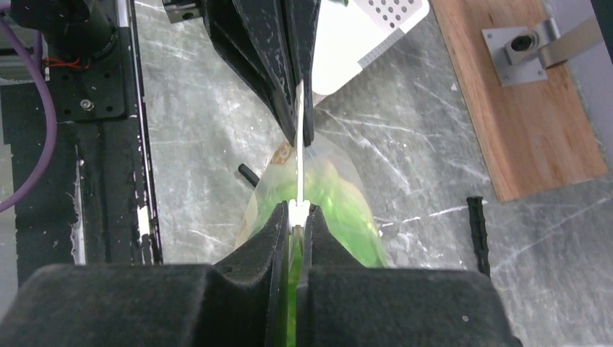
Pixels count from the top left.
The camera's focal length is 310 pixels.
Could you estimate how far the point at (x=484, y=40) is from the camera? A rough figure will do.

The depth is 0.50 meters.

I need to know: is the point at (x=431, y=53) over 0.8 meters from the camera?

No.

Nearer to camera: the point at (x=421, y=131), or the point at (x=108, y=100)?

The point at (x=108, y=100), by the look of it.

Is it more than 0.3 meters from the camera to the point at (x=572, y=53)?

Yes.

